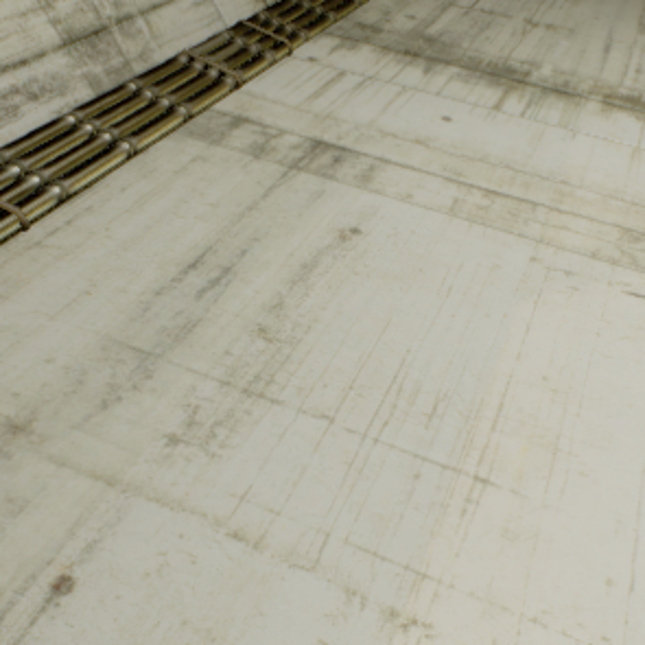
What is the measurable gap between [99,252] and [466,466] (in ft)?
4.45

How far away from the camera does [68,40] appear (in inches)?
118

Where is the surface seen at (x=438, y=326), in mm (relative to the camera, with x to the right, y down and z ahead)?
(361, 20, 2154)

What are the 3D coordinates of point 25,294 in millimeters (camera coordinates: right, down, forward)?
(-877, -76, 2111)

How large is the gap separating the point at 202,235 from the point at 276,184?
454 mm

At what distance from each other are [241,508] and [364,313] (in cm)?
80

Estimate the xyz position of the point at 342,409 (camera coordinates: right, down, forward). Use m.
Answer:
(0.05, 0.24, 1.85)

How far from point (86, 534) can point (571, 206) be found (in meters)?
2.21

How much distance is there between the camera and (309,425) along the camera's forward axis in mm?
1798

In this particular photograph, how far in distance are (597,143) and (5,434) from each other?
285 centimetres

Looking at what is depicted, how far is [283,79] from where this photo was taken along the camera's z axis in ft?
11.7

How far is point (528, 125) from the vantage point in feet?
11.1

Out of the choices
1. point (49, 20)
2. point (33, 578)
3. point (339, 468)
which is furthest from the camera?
point (49, 20)

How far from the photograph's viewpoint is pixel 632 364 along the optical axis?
6.87 feet

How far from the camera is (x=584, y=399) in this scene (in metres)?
1.96

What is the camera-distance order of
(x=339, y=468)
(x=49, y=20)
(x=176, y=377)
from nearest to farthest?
(x=339, y=468) → (x=176, y=377) → (x=49, y=20)

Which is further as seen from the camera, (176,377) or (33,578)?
(176,377)

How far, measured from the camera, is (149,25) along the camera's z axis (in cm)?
340

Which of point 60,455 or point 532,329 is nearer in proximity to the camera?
point 60,455

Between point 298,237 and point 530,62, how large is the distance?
2.39m

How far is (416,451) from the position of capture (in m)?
1.76

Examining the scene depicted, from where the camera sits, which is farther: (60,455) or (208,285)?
(208,285)

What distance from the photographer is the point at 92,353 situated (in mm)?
1941
